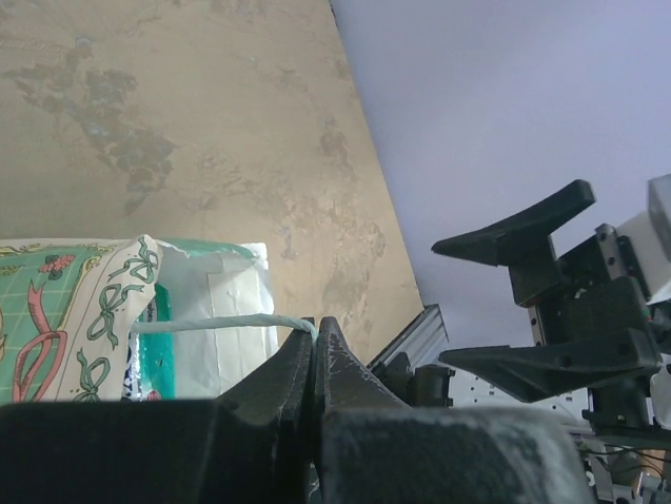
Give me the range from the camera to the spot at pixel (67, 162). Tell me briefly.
About 0.425 m.

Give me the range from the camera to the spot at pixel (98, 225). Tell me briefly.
About 0.435 m.

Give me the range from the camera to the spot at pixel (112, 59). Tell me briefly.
About 0.480 m.

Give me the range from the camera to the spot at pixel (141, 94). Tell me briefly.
About 0.500 m.

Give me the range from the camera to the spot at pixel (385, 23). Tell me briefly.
About 0.861 m.

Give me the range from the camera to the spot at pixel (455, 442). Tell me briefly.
About 0.031 m.

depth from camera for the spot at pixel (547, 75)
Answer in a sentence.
I'd say 0.717 m.

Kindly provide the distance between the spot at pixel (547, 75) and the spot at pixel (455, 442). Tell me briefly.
0.844 m or so.

